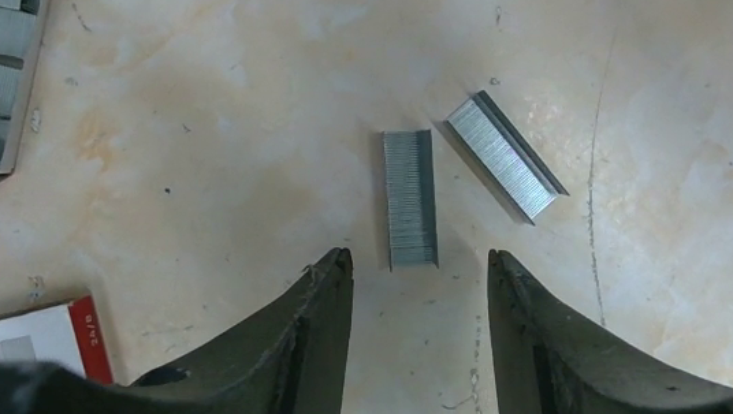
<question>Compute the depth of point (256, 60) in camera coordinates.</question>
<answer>0.155 meters</answer>
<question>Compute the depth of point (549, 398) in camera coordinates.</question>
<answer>0.078 meters</answer>
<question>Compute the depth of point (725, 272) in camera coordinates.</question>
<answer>0.161 meters</answer>
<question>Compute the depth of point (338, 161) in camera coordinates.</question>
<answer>0.157 meters</answer>
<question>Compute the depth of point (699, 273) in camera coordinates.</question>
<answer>0.161 meters</answer>
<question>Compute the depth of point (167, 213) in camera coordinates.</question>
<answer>0.158 meters</answer>
